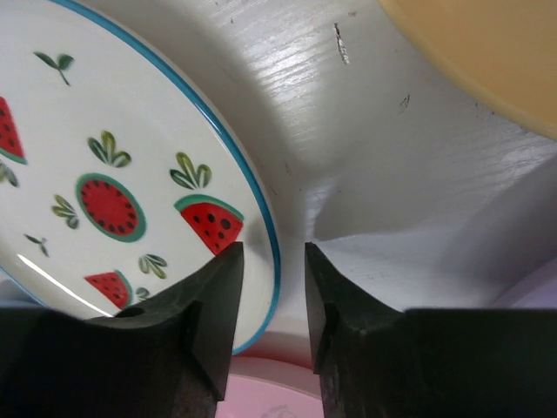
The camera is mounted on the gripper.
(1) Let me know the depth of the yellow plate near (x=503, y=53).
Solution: I'd estimate 8.4 cm.
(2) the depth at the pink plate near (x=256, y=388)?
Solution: 24.0 cm from the camera.
